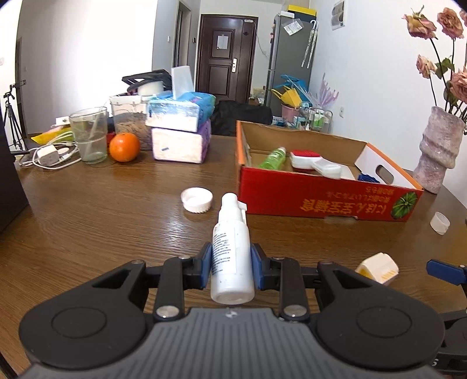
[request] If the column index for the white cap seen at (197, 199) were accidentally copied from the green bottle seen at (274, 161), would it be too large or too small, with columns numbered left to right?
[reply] too large
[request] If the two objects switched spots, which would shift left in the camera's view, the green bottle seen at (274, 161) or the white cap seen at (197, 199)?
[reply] the green bottle
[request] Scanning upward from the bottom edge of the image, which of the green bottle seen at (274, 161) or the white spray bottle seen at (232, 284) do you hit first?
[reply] the white spray bottle
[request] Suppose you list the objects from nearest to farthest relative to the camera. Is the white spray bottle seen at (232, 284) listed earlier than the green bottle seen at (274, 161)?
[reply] yes
